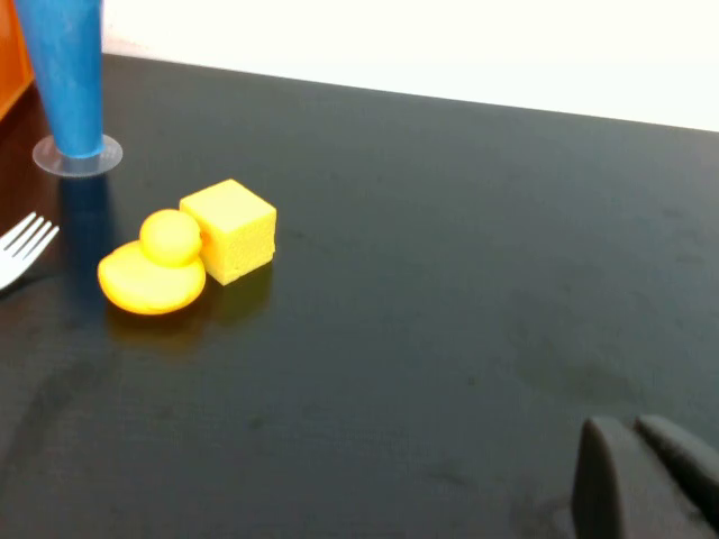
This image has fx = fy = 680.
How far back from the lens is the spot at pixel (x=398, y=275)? 40.4 cm from the camera.
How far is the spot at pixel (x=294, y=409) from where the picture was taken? Depth: 32.0 cm.
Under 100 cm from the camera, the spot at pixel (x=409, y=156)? yes
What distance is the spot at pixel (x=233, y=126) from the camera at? Roughly 49.6 cm.
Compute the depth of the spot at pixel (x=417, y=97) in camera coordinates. I'd estimate 58.1 cm.
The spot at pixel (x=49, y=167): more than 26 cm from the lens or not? yes
